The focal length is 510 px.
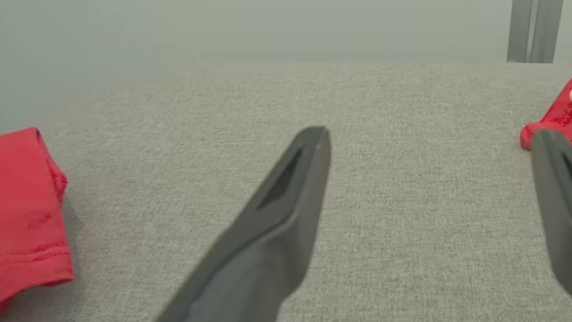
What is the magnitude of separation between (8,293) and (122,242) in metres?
0.072

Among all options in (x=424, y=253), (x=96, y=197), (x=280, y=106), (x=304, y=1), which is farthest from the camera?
(x=304, y=1)

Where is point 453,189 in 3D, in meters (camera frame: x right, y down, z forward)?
(0.103, 0.019, 0.302)

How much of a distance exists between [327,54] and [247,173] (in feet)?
1.685

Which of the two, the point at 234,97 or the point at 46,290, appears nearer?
the point at 46,290

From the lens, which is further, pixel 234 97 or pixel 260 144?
pixel 234 97

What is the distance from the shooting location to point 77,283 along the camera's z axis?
0.972ft

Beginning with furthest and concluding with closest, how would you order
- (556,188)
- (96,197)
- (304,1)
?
(304,1) > (96,197) > (556,188)

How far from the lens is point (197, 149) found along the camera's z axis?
15.20 inches

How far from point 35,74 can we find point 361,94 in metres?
0.706

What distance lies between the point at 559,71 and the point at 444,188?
0.746 feet

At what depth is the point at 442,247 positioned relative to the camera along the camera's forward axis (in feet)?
0.876

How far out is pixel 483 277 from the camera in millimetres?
247

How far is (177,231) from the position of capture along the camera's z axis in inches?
12.38

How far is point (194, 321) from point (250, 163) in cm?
29.0

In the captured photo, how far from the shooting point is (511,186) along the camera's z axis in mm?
297

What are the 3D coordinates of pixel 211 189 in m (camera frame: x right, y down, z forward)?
(-0.045, 0.017, 0.342)

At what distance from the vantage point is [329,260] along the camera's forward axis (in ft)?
0.902

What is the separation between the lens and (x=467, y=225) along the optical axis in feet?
0.905

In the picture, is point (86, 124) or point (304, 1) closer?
point (86, 124)

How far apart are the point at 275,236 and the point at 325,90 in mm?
371

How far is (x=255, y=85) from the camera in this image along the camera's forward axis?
47.2 centimetres

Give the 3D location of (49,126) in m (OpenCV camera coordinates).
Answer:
(-0.189, -0.031, 0.468)
